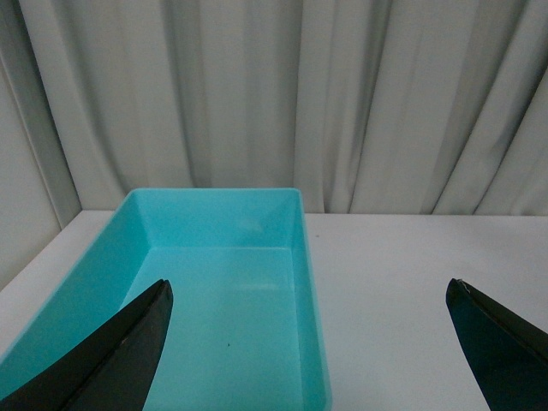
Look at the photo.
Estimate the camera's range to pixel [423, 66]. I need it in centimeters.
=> approx. 46.7 centimeters
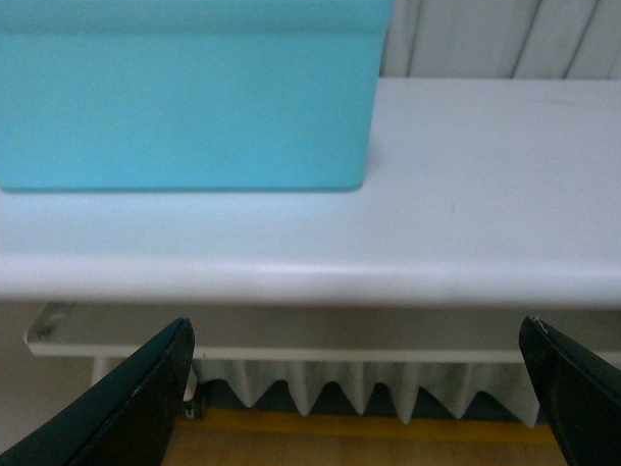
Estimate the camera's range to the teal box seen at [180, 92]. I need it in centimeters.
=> approx. 24.6 centimeters
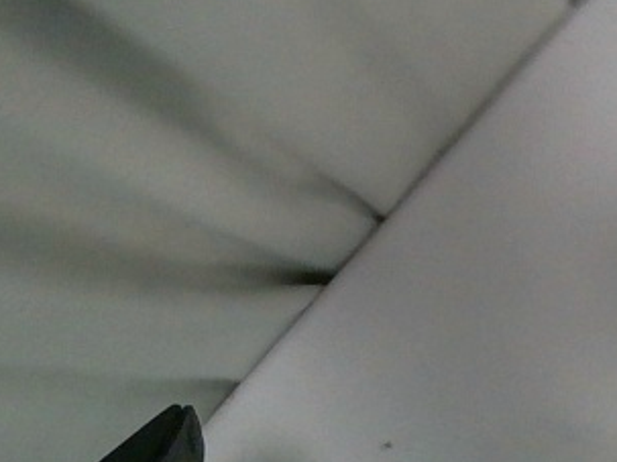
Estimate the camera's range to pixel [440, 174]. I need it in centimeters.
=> approx. 35.6 centimeters
